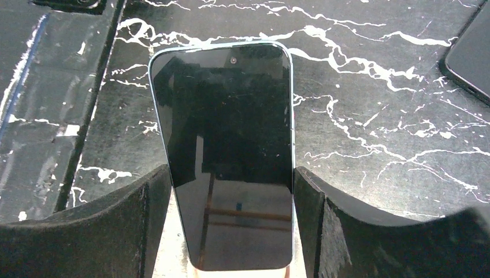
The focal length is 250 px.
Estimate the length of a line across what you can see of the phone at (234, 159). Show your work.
Physical span ~ 7.0 cm
Endpoints: (168, 161), (293, 158)
Span in pixels = sqrt((293 - 168)**2 + (161 - 158)**2) = 125 px
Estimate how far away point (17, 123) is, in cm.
21.1
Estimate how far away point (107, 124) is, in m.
0.21
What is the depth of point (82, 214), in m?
0.07
